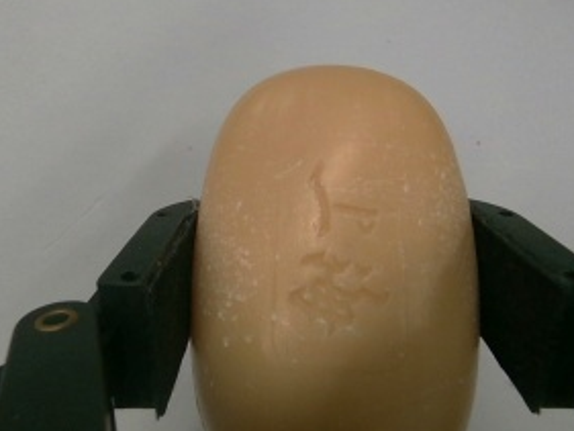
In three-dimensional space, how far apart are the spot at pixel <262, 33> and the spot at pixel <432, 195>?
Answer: approximately 130 millimeters
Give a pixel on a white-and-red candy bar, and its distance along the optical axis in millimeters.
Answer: I can't find the white-and-red candy bar in this picture.
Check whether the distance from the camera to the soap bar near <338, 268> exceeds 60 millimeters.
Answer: yep
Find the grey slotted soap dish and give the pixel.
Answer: I don't see a grey slotted soap dish.
